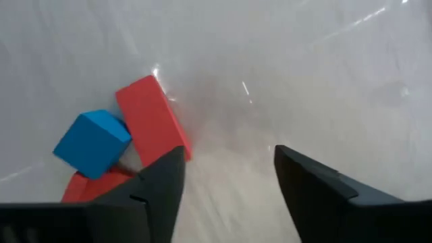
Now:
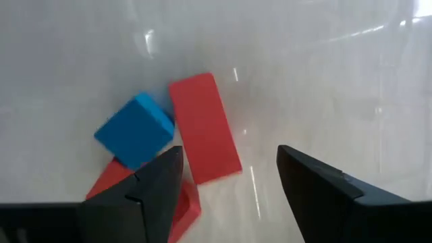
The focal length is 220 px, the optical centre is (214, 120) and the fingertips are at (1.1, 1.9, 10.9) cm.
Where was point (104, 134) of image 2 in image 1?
[62, 149]
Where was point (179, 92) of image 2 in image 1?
[125, 98]
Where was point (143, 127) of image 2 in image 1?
[95, 138]
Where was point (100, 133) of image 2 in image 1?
[57, 149]
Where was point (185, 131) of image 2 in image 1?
[136, 132]
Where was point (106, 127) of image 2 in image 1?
[62, 144]
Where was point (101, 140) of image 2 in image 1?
[59, 154]
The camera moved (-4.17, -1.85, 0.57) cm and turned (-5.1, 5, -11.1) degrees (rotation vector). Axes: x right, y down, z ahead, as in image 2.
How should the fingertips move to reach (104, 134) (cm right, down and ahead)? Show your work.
Same point in image 1: (62, 149)
Lens distortion: small
Corrected for the turn = (62, 149) rotated by (5.1, -5, 11.1) degrees = (31, 97)
Parallax in x = 31 − 104 = -73 px
Pixels from centre = 31 − 214 = -183 px
Depth = (focal length × move right − pixels from centre × move ahead) ÷ parallax = (220 × (-4.17) − (-183) × 0.57) ÷ (-73) = (-917.4 − (-104.31)) ÷ (-73) = -813.09 ÷ (-73) = 11.1 cm
Right of the camera = (x − centre x) × depth ÷ focal length = (104 − 214) × 11.1 ÷ 220 = -5.5 cm
Down from the camera = (y − centre y) × depth ÷ focal length = (134 − 120) × 11.1 ÷ 220 = 0.7 cm
From the fingertips = (right, down, depth) − fingertips = (-5.5, 0.7, 11.1) − (1.1, 1.9, 10.9) = (-6.6, -1.2, 0.2) cm
Between the fingers? no
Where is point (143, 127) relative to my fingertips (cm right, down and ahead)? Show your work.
Same point in image 1: (95, 138)
Lens distortion: small
Corrected for the turn = (95, 138) rotated by (5.1, -5, 11.1) degrees = (69, 92)
Parallax in x = 69 − 143 = -74 px
Pixels from centre = 69 − 214 = -145 px
Depth = (focal length × move right − pixels from centre × move ahead) ÷ parallax = (220 × (-4.17) − (-145) × 0.57) ÷ (-74) = (-917.4 − (-82.65)) ÷ (-74) = -834.75 ÷ (-74) = 11.3 cm
Right of the camera = (x − centre x) × depth ÷ focal length = (143 − 214) × 11.3 ÷ 220 = -3.6 cm
Down from the camera = (y − centre y) × depth ÷ focal length = (127 − 120) × 11.3 ÷ 220 = 0.4 cm
From the fingertips = (right, down, depth) − fingertips = (-3.6, 0.4, 11.3) − (1.1, 1.9, 10.9) = (-4.7, -1.5, 0.4) cm
Between the fingers? maybe
